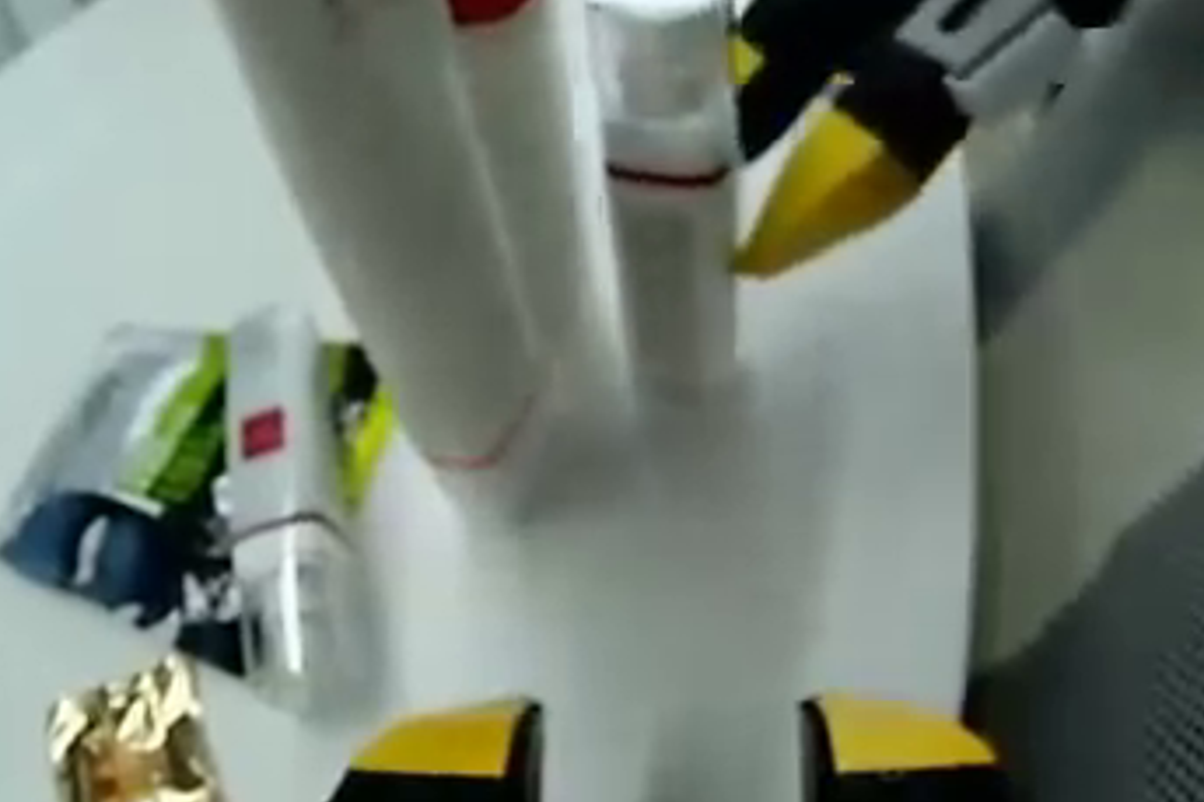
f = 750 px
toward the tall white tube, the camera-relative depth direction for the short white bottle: closer
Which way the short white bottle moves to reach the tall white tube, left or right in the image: left.
